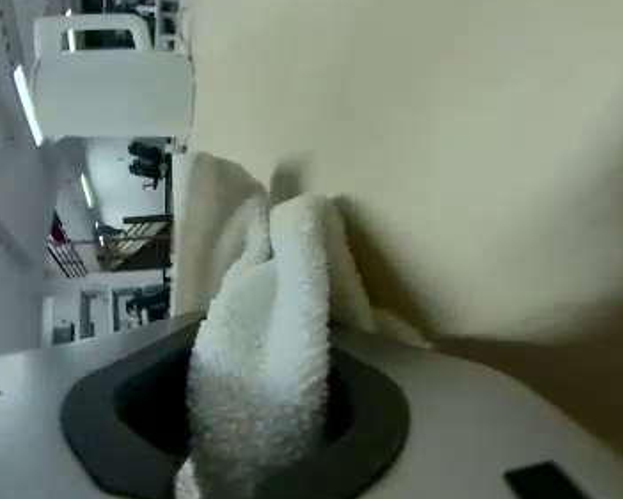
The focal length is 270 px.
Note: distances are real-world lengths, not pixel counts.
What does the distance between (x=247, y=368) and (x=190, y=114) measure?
0.37 meters

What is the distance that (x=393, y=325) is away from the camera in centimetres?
10.1

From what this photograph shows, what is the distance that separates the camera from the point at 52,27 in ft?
0.55

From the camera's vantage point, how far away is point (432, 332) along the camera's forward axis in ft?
0.29

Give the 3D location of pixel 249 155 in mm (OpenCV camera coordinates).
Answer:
(-39, -61, 164)

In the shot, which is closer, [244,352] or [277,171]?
[244,352]

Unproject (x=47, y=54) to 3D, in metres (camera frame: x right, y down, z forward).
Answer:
(-0.346, -0.245, 0.182)

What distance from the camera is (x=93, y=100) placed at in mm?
241

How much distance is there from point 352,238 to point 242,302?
0.05 m

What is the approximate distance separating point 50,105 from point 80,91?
0.161 ft

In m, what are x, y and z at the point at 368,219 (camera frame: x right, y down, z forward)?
(0.019, -0.009, 0.090)

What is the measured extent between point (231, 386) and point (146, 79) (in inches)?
14.86

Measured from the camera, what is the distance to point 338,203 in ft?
0.33

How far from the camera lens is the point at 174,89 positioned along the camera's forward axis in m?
0.29

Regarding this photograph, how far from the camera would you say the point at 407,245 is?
78mm

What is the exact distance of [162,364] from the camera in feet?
0.22

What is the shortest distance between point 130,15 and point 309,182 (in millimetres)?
382

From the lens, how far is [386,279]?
0.344 feet

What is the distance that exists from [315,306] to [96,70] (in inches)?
15.55
